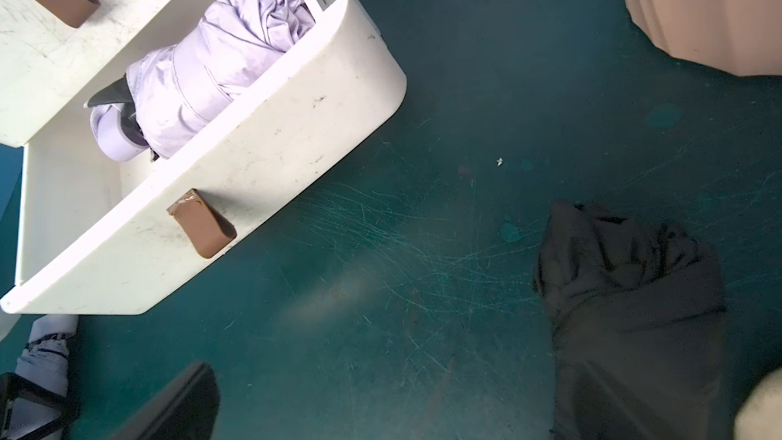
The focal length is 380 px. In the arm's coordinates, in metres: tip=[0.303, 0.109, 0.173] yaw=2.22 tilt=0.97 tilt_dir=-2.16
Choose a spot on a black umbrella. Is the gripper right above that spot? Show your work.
Black umbrella: at (628, 325)
Spot straight below the gripper: (502, 381)
Error right in the picture ≈ 0.068 m
Error up in the picture ≈ 0.024 m
Picture right, in the arm's axes = (cos(yaw), sin(yaw)) = (cos(2.22), sin(2.22)) = (-0.605, 0.797)
Picture up, in the arm's axes = (-sin(yaw), cos(yaw)) = (-0.797, -0.605)
Move = error right × picture right + error up × picture up = 0.068 × (-0.605, 0.797) + 0.024 × (-0.797, -0.605) = (-0.060, 0.040) m
New position = tip + move = (0.303, 0.109) + (-0.060, 0.040) = (0.243, 0.149) m
Length of the move = √((-0.060)² + 0.040²) = 0.072 m
Lined up (within 0.02 m)? 0.072 ≥ 0.02, so no
